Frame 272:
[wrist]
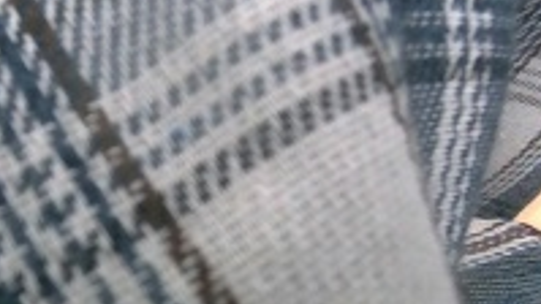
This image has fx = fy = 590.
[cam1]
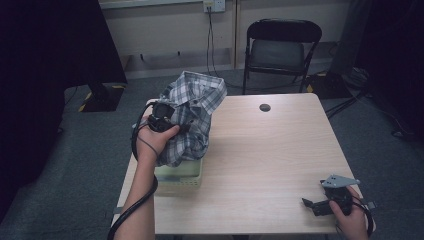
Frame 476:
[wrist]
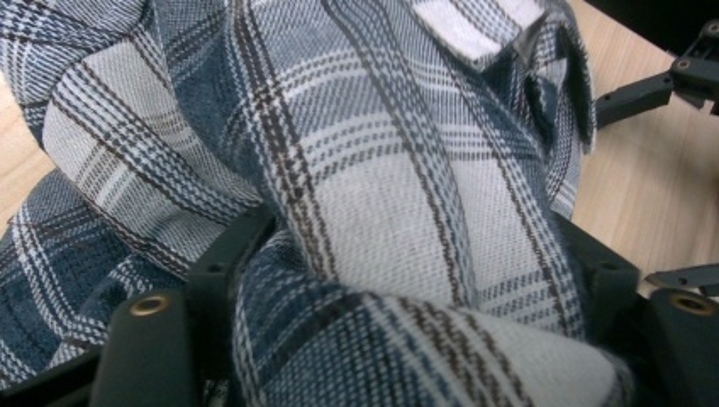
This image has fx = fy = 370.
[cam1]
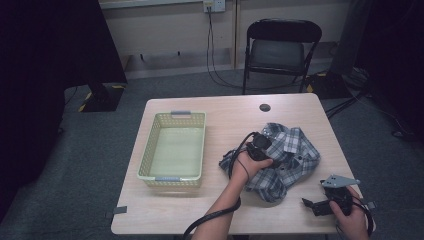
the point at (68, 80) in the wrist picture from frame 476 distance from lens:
85mm
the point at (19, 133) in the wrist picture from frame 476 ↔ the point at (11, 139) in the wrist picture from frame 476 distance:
4mm
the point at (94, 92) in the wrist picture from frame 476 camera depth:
85mm
